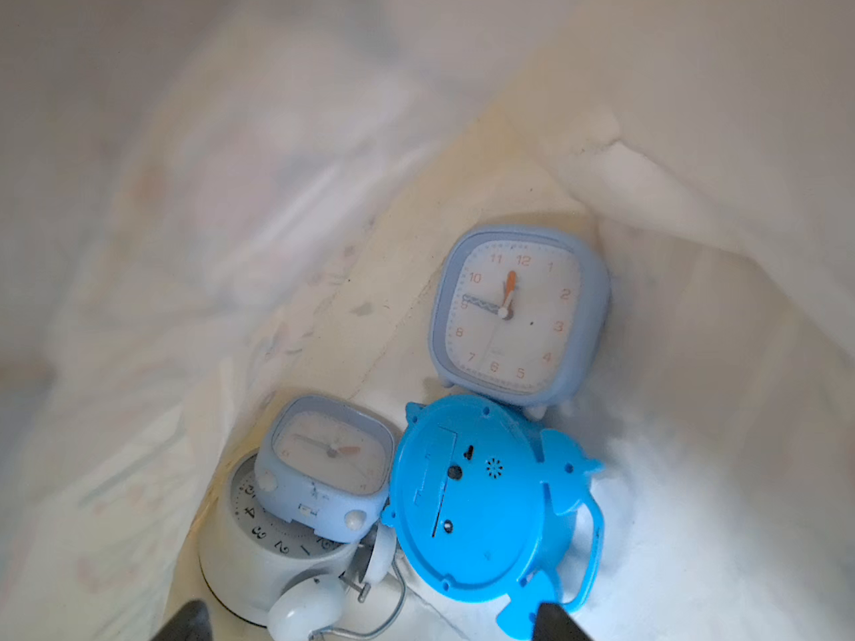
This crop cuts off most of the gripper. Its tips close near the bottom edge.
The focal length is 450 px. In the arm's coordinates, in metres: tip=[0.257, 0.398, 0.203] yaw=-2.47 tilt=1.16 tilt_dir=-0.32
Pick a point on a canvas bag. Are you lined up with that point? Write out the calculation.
Canvas bag: at (720, 594)
Where the gripper would land if lowered straight down: (694, 608)
Offset right in the image ≈ 0.011 m
Offset up in the image ≈ 0.005 m
Image right, in the arm's axes = (cos(yaw), sin(yaw)) = (cos(-2.47), sin(-2.47)) = (-0.783, -0.622)
Image up, in the arm's axes = (-sin(yaw), cos(yaw)) = (0.622, -0.783)
Move = offset right × image right + offset up × image up = 0.011 × (-0.783, -0.622) + 0.005 × (0.622, -0.783) = (-0.006, -0.011) m
Target = tip + move = (0.257, 0.398) + (-0.006, -0.011) = (0.251, 0.387) m
Length of the move = √((-0.006)² + (-0.011)²) = 0.013 m
Lined up (within 0.02 m)? 0.013 < 0.02, so yes
